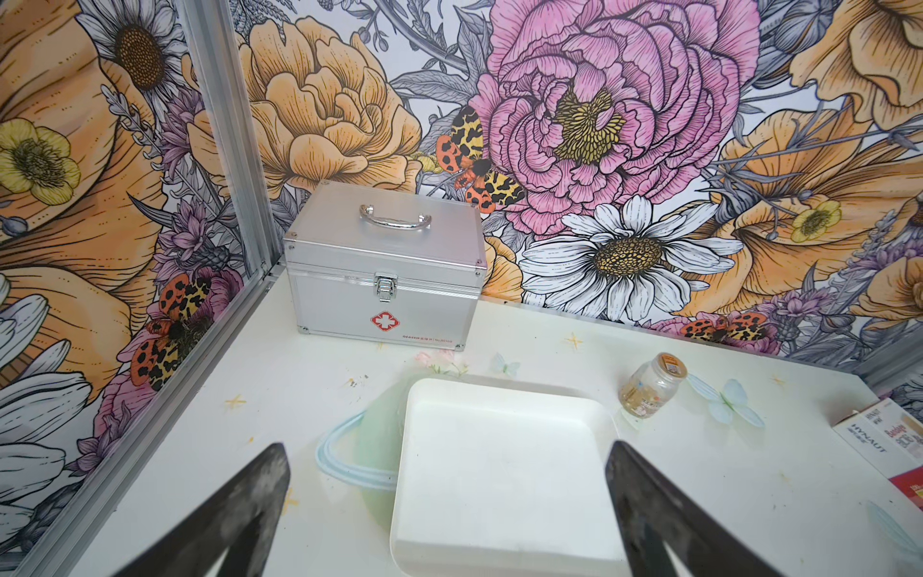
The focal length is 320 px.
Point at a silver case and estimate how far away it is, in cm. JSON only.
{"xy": [344, 255], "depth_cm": 39.9}
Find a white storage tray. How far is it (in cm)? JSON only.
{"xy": [501, 503], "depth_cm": 36.8}
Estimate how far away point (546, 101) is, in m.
0.428
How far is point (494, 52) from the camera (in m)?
0.402
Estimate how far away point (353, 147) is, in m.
0.493
